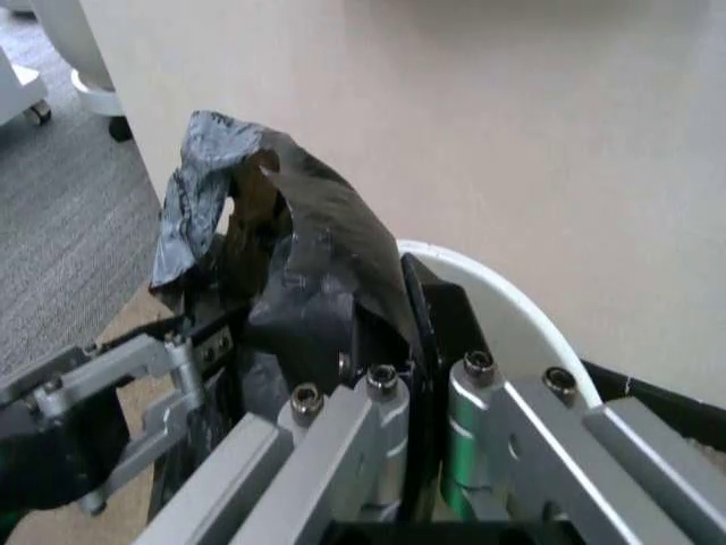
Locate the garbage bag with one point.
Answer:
(307, 228)

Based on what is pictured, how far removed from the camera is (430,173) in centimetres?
42.6

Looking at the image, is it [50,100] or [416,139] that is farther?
[50,100]

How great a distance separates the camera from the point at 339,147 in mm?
458

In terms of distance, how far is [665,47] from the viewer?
0.922ft

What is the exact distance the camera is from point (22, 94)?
94.8 centimetres

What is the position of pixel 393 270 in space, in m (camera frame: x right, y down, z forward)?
(0.012, -0.001, 0.122)

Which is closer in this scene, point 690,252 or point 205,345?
point 205,345

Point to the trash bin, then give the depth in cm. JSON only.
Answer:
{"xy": [511, 307], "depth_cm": 26.8}

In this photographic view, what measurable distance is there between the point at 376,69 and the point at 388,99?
27mm

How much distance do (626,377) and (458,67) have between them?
0.366 metres

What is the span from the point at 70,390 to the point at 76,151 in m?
1.067

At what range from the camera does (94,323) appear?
63.5 cm

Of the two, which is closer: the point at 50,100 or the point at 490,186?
the point at 490,186

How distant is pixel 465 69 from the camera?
0.353m

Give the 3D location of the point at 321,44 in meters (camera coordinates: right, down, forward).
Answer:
(-0.040, -0.186, 0.399)

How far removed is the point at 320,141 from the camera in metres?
0.466

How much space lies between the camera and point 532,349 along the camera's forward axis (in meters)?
0.259

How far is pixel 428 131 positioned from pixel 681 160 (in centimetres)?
22.6
